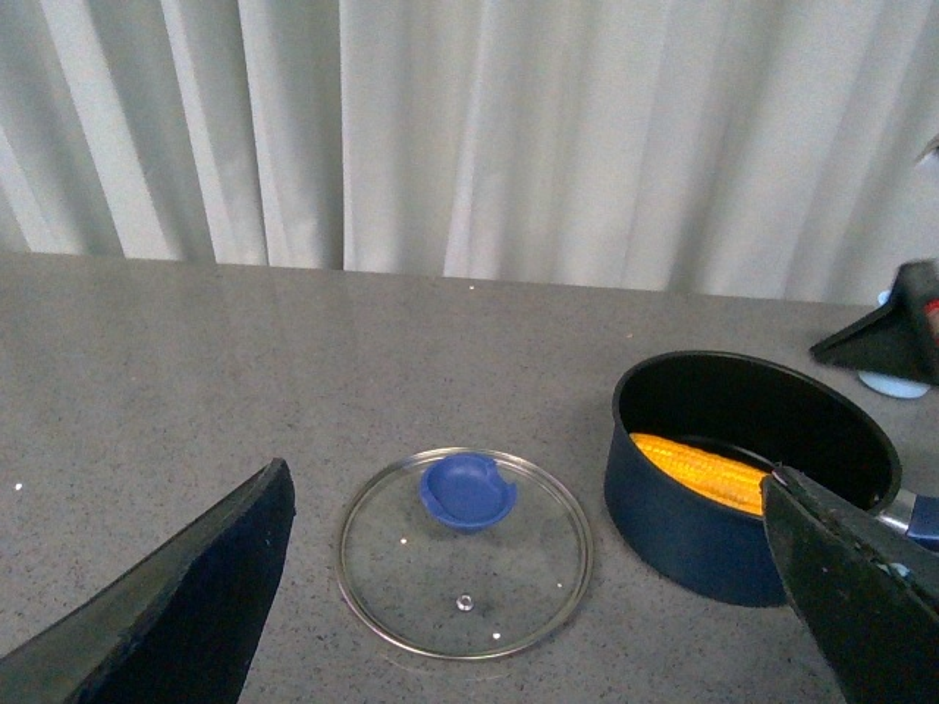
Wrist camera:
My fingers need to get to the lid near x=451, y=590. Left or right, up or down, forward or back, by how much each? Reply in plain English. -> Relative to the gripper's fingertips, the lid near x=451, y=590 is positioned 1.9 cm left, 23.1 cm down and 16.3 cm forward.
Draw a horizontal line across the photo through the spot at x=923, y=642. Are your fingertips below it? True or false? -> False.
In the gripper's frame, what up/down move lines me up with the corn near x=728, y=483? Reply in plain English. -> The up/down offset of the corn near x=728, y=483 from the tool axis, in gripper coordinates, is 19.1 cm down.
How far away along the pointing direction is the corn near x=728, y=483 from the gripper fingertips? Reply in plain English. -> The axial distance from the jaws to the corn near x=728, y=483 is 21.3 cm.
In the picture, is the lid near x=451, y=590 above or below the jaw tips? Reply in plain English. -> In the picture, the lid near x=451, y=590 is below the jaw tips.
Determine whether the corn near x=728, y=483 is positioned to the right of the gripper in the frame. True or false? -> true
